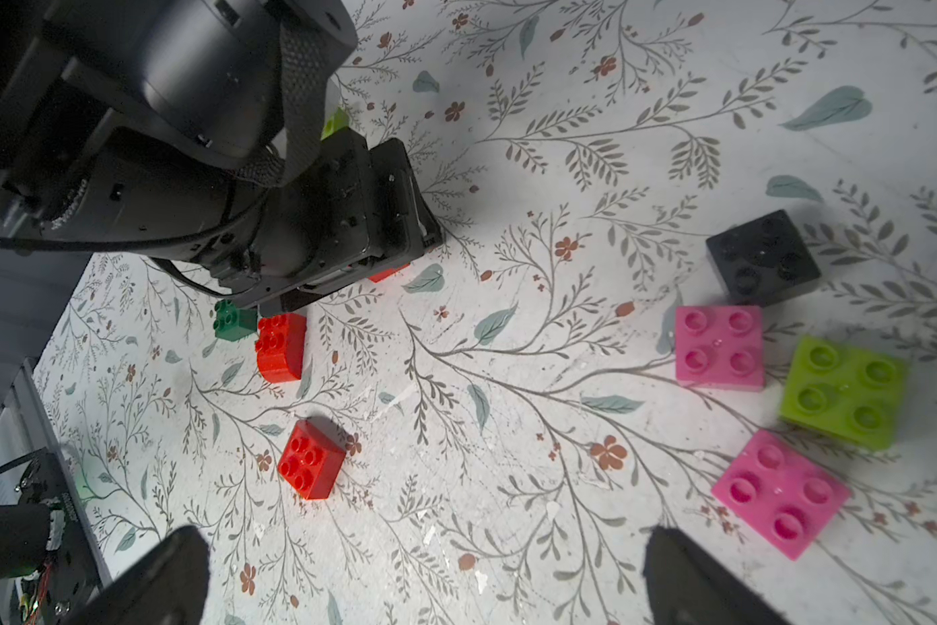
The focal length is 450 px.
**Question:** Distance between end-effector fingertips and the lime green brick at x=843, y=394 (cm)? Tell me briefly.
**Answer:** 17.1 centimeters away.

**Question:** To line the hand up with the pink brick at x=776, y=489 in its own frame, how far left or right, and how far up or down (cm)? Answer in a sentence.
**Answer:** Move the gripper 12.9 centimeters right and 4.9 centimeters down.

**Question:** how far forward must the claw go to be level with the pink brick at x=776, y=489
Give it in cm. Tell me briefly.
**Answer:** Approx. 6.1 centimeters.

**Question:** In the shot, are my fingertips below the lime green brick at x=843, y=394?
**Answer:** Yes.

